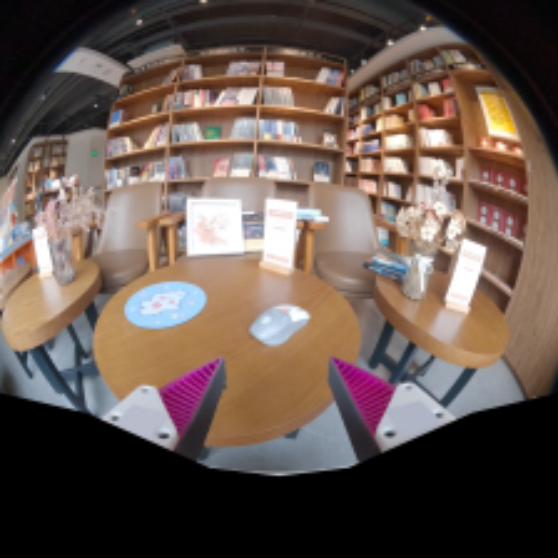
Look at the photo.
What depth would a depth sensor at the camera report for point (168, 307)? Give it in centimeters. 43.4 cm, roughly.
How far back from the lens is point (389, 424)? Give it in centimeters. Roughly 6.6 cm.
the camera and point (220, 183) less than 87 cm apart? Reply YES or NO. NO
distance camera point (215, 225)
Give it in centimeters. The camera is 103.5 cm from point (215, 225).
